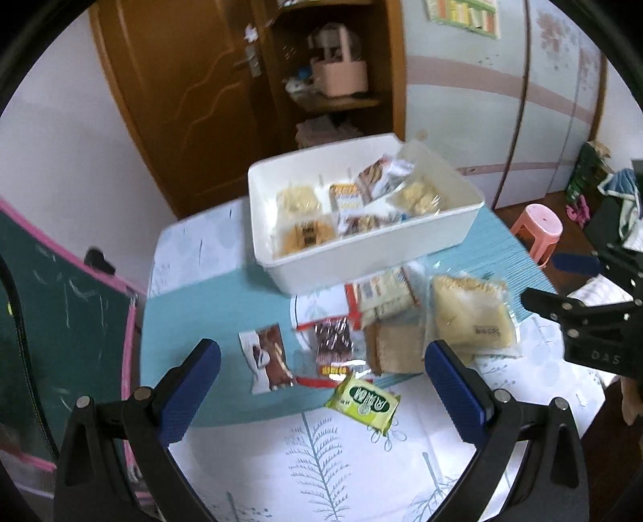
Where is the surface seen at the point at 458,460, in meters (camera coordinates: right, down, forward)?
(0.148, 0.201, 0.174)

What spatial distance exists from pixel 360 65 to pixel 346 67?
55 millimetres

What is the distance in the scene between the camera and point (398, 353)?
251 millimetres

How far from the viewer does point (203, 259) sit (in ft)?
1.308

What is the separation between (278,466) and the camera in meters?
0.203

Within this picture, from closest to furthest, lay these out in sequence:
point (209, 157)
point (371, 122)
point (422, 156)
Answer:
point (422, 156), point (371, 122), point (209, 157)

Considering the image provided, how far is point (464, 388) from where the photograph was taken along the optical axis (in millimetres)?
70

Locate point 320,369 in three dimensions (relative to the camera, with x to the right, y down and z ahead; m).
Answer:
(0.001, 0.105, 0.254)

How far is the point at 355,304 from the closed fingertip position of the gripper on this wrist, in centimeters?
18.1

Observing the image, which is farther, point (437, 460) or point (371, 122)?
point (371, 122)

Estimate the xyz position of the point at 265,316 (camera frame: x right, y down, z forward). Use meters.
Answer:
(-0.071, 0.058, 0.317)

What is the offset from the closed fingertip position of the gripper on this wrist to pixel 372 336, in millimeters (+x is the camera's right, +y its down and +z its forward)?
(61, 39, 144)

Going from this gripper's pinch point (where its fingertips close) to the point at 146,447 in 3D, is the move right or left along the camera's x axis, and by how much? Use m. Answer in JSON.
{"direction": "left", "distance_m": 0.046}

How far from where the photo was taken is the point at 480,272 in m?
0.308

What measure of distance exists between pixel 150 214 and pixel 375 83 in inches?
51.96

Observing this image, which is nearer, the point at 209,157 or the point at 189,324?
the point at 189,324

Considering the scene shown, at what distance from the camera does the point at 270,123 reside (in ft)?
3.950

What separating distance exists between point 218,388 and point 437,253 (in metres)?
0.354

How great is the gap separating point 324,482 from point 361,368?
13.7 centimetres

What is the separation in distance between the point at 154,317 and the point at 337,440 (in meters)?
0.333

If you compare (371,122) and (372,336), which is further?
(371,122)

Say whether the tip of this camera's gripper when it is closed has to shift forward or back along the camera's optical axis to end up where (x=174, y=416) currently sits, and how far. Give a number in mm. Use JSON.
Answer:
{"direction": "back", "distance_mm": 67}

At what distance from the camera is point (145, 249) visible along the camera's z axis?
1.065 metres

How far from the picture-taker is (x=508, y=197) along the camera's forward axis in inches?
47.83

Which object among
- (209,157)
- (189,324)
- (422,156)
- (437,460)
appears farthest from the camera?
(209,157)

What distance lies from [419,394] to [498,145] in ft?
4.258

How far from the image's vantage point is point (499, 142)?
0.877 m
